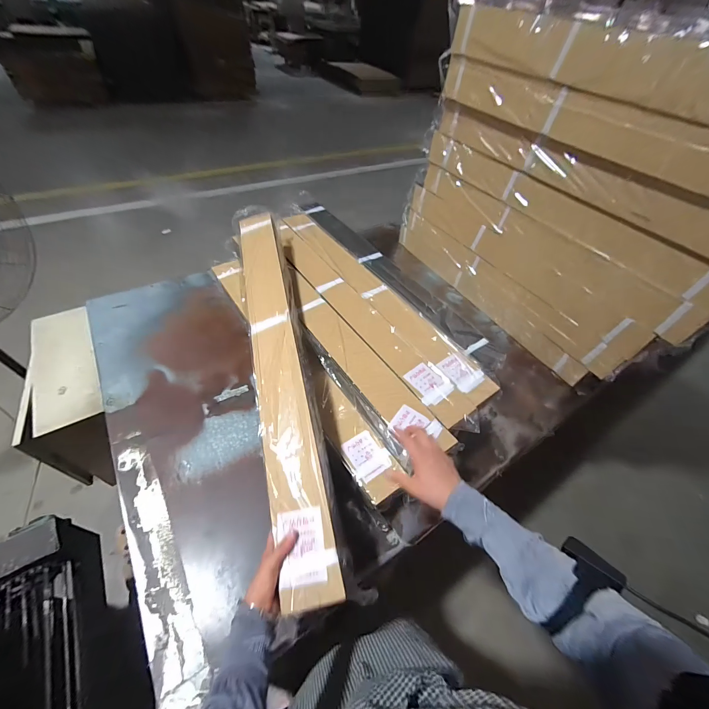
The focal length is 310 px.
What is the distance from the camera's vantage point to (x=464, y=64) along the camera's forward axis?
3.112 ft

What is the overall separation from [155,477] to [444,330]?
2.771 ft

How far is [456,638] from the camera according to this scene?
117.8cm

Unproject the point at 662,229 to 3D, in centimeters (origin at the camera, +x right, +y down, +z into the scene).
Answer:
(73.8, -30.0, 74.4)

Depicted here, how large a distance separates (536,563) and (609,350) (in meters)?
0.790

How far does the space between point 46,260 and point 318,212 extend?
1075mm

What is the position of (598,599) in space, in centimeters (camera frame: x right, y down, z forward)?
(27.9, 28.0, 35.5)

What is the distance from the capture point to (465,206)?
117.7cm

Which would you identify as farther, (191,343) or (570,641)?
(191,343)

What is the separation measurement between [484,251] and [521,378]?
19.52 inches

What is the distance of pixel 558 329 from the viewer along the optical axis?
1.025 meters

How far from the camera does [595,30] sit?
2.215ft

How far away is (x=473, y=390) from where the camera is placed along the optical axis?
763 mm

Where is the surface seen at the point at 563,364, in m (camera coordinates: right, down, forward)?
(0.702, 0.034, 1.045)

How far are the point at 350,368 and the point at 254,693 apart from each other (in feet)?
1.855

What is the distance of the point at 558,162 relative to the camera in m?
0.864

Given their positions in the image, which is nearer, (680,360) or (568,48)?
(568,48)

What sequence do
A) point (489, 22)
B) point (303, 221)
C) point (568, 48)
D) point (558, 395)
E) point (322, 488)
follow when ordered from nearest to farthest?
1. point (322, 488)
2. point (568, 48)
3. point (489, 22)
4. point (558, 395)
5. point (303, 221)

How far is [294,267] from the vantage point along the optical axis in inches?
40.35

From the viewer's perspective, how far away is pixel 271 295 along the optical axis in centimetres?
80.3

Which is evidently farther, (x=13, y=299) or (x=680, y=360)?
(x=680, y=360)

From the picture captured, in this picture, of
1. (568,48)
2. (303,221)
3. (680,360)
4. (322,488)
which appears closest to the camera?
(322,488)

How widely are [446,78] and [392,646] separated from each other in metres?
1.551
